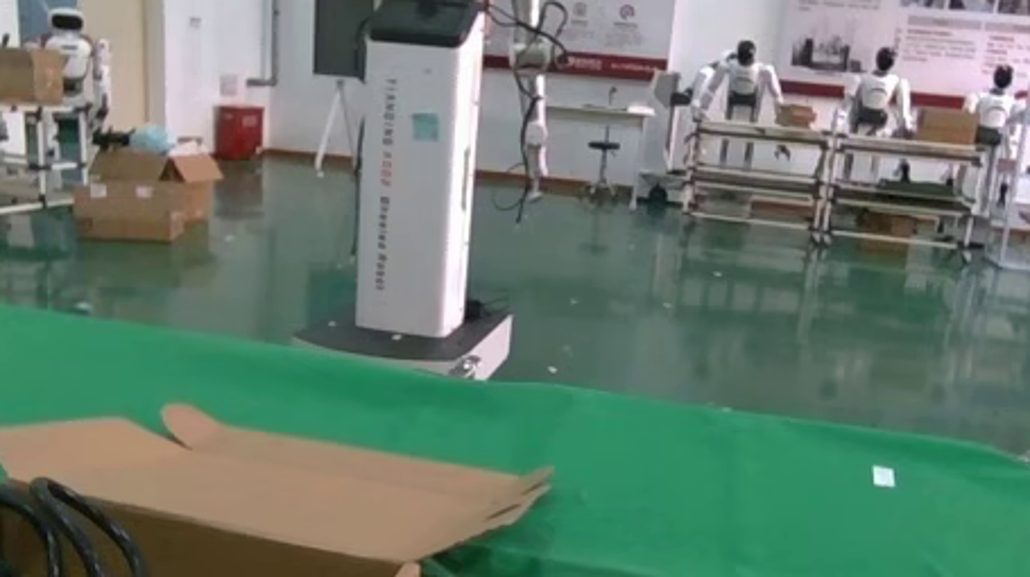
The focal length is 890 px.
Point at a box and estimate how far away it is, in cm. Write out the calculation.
Location: (19, 75)
Edge pixels: (16, 103), (20, 49)
Apparent span = √((20 − 16)² + (103 − 49)²) = 54 px
True span ≈ 27.8 cm
Depth = focal length × true span ÷ apparent span = 890 × 27.8 ÷ 54 = 458.2 cm
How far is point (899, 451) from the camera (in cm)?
74.3
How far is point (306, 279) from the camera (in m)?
4.20
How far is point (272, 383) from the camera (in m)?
0.80
